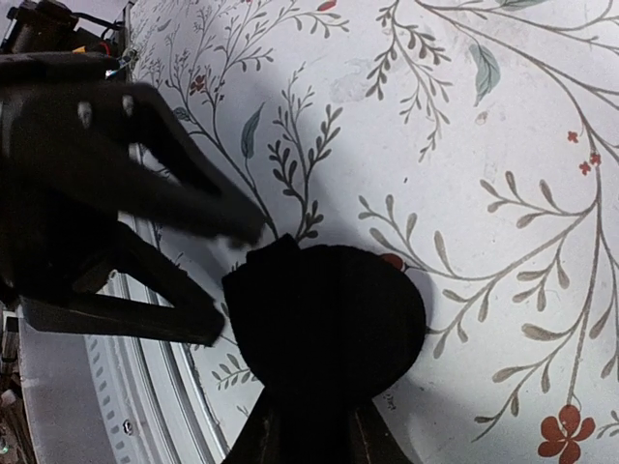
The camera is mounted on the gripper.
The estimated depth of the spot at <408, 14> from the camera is 115 millimeters.
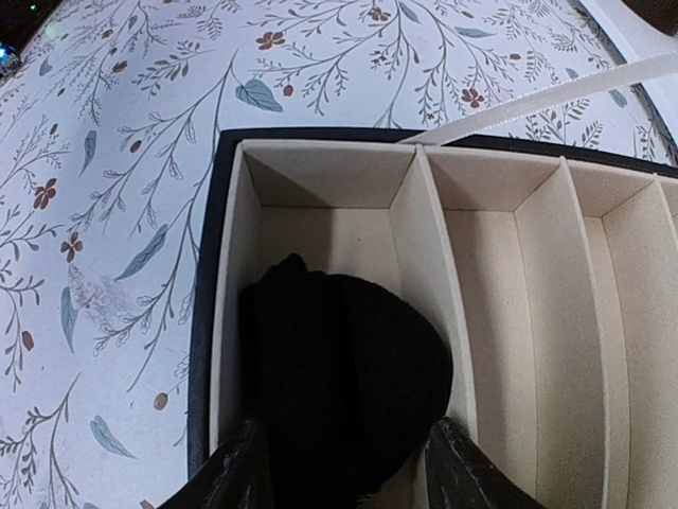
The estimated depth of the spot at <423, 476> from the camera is 105 millimeters.
